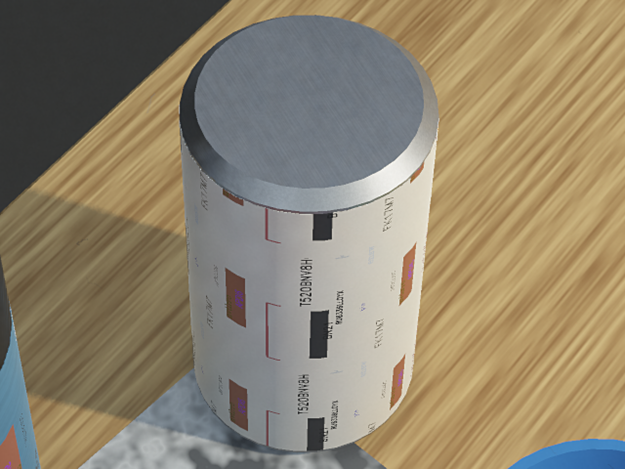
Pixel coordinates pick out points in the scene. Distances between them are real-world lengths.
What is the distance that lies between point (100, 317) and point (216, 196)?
126 mm

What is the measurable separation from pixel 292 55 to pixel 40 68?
1.959 feet

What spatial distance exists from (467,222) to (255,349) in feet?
0.396

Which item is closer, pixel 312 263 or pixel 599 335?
pixel 312 263

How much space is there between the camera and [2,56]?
103.6 cm

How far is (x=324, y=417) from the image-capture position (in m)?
0.549

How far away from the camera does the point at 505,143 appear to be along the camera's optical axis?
25.23 inches

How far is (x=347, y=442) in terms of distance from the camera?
0.563 meters

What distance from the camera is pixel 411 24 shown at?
672 millimetres

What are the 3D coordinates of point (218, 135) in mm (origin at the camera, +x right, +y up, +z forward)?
(-23, 25, 481)

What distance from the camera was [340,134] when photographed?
482 mm

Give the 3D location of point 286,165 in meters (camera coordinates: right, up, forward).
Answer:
(-0.006, 0.017, 0.476)

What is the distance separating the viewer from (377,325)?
522 mm

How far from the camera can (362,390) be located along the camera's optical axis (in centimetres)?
54.4

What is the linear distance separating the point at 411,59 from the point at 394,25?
0.571ft

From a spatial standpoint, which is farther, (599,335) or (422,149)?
(599,335)

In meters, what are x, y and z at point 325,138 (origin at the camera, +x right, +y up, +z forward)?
(0.003, 0.024, 0.481)

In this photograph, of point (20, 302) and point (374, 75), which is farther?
point (20, 302)

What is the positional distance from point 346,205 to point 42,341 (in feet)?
0.503

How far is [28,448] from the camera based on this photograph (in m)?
0.484

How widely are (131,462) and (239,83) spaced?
0.132m
